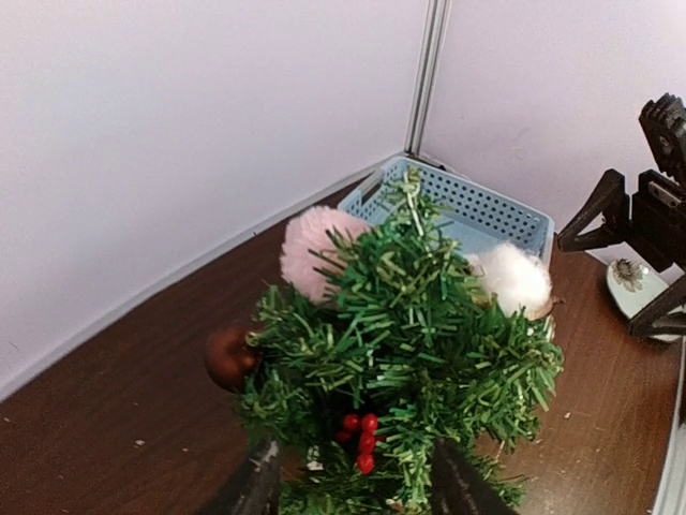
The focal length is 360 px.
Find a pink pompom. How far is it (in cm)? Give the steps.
Position in the image: (306, 231)
Edges: (292, 284), (339, 211)
Span in pixels = √((339 - 292)² + (284 - 211)²) = 87 px
Physical span ≈ 4.3 cm
Depth = focal length × physical span / span in pixels = 360 × 4.3 / 87 = 17.8 cm
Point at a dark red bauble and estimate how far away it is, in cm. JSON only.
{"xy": [366, 460], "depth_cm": 12.7}
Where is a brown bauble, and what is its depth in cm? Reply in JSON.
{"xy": [232, 359], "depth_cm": 20.7}
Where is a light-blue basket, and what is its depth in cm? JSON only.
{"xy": [487, 219], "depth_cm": 59.0}
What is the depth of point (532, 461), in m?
0.334
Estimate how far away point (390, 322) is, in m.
0.156
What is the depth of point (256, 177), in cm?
54.6
